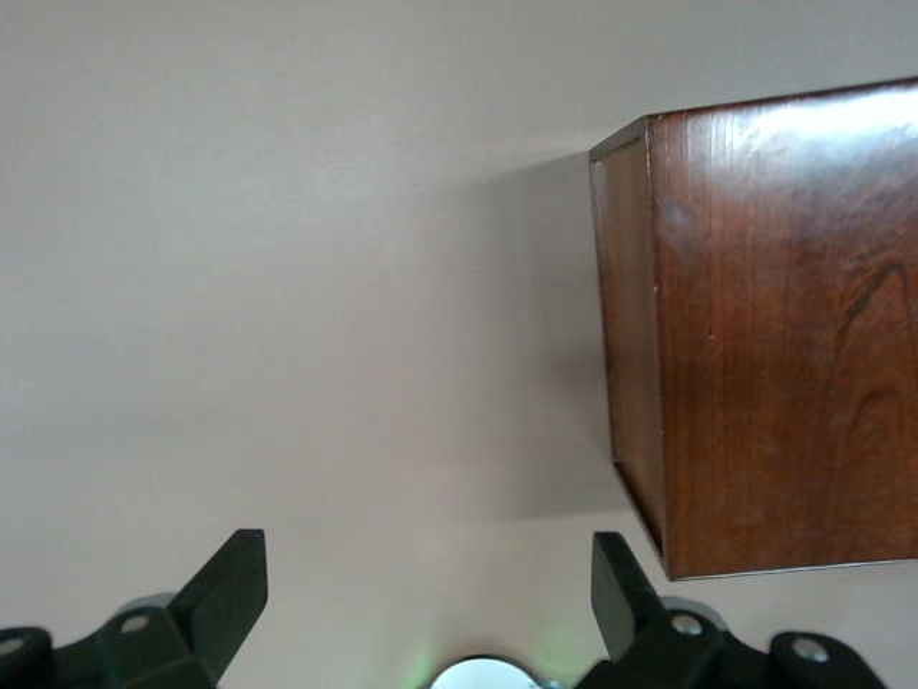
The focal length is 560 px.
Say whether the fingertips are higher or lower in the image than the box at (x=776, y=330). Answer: Lower
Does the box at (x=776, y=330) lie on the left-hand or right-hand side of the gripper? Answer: Right
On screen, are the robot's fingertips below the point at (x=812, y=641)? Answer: No
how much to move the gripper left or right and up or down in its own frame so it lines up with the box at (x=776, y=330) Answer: 0.226 m to the right, 0.057 m up
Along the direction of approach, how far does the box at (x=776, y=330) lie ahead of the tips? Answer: 0.223 m
